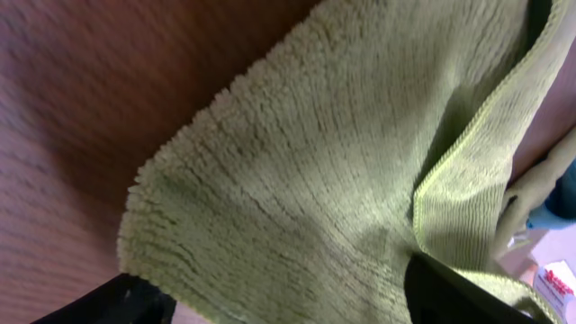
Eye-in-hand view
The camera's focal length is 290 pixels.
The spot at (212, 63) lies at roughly 82 mm from the camera.
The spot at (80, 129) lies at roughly 72 mm from the camera.
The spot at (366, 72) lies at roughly 102 mm from the camera.
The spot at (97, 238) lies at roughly 88 mm from the camera.
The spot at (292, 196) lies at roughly 109 mm from the camera.
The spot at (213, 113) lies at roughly 86 mm from the camera.
